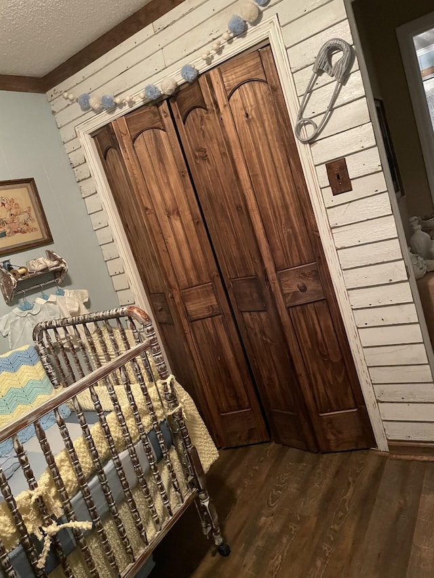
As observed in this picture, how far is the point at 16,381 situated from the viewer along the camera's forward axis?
194cm

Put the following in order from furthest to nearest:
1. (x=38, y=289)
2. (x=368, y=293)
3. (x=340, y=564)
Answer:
(x=38, y=289), (x=368, y=293), (x=340, y=564)

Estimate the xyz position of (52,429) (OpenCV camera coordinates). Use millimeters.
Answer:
(-722, 619, 1865)

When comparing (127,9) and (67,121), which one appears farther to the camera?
(67,121)

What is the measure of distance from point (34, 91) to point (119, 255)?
1070mm

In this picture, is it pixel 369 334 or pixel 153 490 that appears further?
pixel 369 334

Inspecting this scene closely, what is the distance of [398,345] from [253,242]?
0.85 m

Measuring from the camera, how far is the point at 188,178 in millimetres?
2289

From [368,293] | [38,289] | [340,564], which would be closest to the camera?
[340,564]

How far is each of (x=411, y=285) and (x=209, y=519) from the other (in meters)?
1.34

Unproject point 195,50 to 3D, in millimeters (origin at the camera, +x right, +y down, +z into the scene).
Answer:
(-103, -1153, 2053)

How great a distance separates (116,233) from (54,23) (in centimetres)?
110

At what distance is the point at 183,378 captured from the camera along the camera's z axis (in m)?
2.66

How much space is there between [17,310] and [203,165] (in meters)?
1.21

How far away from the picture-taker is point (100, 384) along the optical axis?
2115 mm

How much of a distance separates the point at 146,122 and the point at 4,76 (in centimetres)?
82

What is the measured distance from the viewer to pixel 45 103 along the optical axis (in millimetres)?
2543

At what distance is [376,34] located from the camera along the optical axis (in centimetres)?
304

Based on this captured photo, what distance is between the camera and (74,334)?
208cm

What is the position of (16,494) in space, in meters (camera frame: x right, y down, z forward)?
(-0.67, 0.69, 1.42)

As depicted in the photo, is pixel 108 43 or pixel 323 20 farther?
pixel 108 43

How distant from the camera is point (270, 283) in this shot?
86.3 inches

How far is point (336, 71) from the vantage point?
1.75 m
